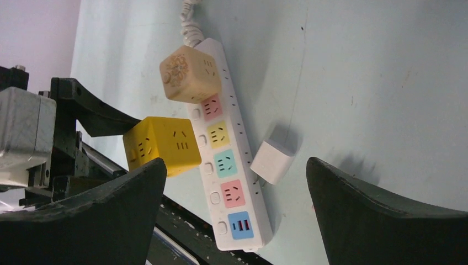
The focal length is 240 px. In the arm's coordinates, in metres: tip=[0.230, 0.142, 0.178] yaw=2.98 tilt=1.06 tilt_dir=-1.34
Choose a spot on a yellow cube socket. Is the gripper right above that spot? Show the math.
Yellow cube socket: pixel (160, 137)
Going straight down, the gripper lands at: (316, 153)
Gap right in the picture: about -0.121 m
Gap up in the picture: about 0.019 m
Picture right, in the arm's axes = (cos(yaw), sin(yaw)) = (cos(2.98), sin(2.98)) = (-0.987, 0.161)
Picture up, in the arm's axes = (-sin(yaw), cos(yaw)) = (-0.161, -0.987)
Move = gap right * picture right + gap up * picture up = -0.121 * (-0.987, 0.161) + 0.019 * (-0.161, -0.987) = (0.116, -0.038) m
Target = tip + move = (0.230, 0.142) + (0.116, -0.038) = (0.346, 0.104) m
Distance to move = sqrt(0.116^2 + (-0.038)^2) = 0.122 m
Lined up (within 0.02 m)? 0.122 >= 0.02, so no
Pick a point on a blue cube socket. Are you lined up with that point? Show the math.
Blue cube socket: pixel (239, 220)
Going straight down, the gripper lands at: (316, 153)
Gap right in the picture: about -0.094 m
Gap up in the picture: about -0.089 m
Picture right, in the arm's axes = (cos(yaw), sin(yaw)) = (cos(2.98), sin(2.98)) = (-0.987, 0.161)
Picture up, in the arm's axes = (-sin(yaw), cos(yaw)) = (-0.161, -0.987)
Move = gap right * picture right + gap up * picture up = -0.094 * (-0.987, 0.161) + (-0.089) * (-0.161, -0.987) = (0.107, 0.073) m
Target = tip + move = (0.230, 0.142) + (0.107, 0.073) = (0.337, 0.215) m
Distance to move = sqrt(0.107^2 + 0.073^2) = 0.130 m
Lined up (within 0.02 m)? 0.130 >= 0.02, so no
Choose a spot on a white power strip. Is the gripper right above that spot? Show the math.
White power strip: pixel (233, 189)
Going straight down, the gripper lands at: (316, 153)
Gap right in the picture: about -0.104 m
Gap up in the picture: about -0.048 m
Picture right, in the arm's axes = (cos(yaw), sin(yaw)) = (cos(2.98), sin(2.98)) = (-0.987, 0.161)
Picture up, in the arm's axes = (-sin(yaw), cos(yaw)) = (-0.161, -0.987)
Move = gap right * picture right + gap up * picture up = -0.104 * (-0.987, 0.161) + (-0.048) * (-0.161, -0.987) = (0.110, 0.031) m
Target = tip + move = (0.230, 0.142) + (0.110, 0.031) = (0.340, 0.173) m
Distance to move = sqrt(0.110^2 + 0.031^2) = 0.114 m
Lined up (within 0.02 m)? 0.114 >= 0.02, so no
